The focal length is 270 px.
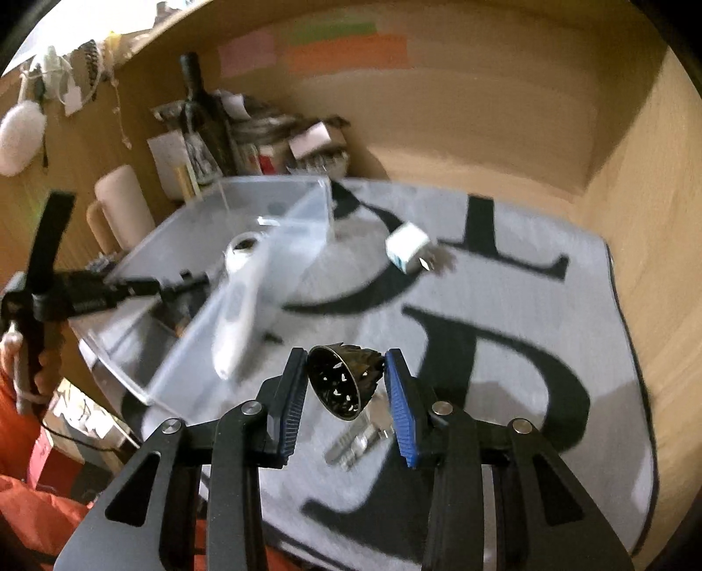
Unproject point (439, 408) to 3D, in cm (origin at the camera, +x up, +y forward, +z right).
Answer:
(-3.6, 7.4, 2.9)

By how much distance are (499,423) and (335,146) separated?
446mm

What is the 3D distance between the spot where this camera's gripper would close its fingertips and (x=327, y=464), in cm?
7.5

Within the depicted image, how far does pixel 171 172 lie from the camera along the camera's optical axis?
42.4 cm

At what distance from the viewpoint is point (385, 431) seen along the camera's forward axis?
0.159 meters

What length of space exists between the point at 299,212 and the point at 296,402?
0.604 feet

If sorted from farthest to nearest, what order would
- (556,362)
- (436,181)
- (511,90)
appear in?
1. (436,181)
2. (511,90)
3. (556,362)

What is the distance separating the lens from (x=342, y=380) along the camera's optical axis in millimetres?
117

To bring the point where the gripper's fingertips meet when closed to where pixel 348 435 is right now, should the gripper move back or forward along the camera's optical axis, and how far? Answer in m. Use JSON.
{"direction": "forward", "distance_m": 0.031}

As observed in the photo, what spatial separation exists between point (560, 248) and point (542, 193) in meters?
0.148

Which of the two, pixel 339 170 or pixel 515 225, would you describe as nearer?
pixel 515 225

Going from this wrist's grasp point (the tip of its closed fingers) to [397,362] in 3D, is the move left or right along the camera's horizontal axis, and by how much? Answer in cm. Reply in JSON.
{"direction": "right", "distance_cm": 2.0}

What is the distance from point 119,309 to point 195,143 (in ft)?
0.852

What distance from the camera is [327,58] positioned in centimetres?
33.2

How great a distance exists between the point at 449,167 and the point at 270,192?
299mm

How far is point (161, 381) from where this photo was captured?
0.385ft

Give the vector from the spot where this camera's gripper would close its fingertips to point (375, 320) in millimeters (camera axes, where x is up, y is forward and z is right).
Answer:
(12, 99, 26)

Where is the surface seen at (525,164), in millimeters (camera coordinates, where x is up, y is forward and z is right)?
(207, 331, 295)

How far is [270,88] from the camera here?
0.402 meters

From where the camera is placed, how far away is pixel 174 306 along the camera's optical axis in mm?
245

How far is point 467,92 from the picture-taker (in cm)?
29.7

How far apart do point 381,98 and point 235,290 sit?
0.390 meters

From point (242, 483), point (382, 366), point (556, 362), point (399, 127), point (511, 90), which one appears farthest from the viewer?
point (399, 127)

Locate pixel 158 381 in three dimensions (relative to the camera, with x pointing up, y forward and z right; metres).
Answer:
(-0.049, 0.116, -0.101)

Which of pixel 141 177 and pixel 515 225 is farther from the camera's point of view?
pixel 141 177

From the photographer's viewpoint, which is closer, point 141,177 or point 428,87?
point 428,87

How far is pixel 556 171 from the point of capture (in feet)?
1.011
